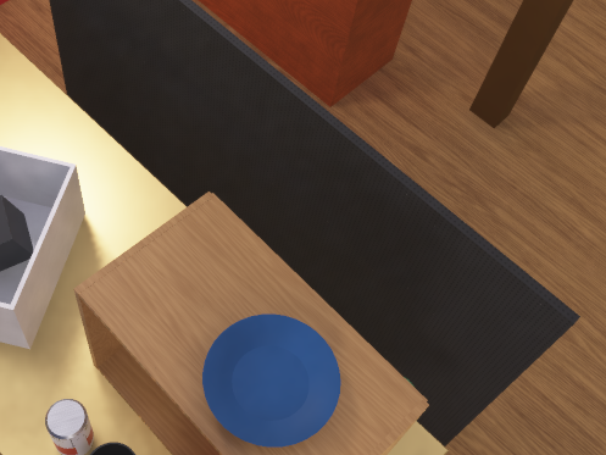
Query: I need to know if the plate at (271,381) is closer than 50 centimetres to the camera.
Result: No.
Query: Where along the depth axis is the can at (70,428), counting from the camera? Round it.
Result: Roughly 124 centimetres.
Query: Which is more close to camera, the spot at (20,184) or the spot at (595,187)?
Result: The spot at (20,184).
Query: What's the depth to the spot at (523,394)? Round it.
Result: Roughly 218 centimetres.
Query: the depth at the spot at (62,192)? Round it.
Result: Roughly 140 centimetres.
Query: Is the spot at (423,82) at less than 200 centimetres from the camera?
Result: No.
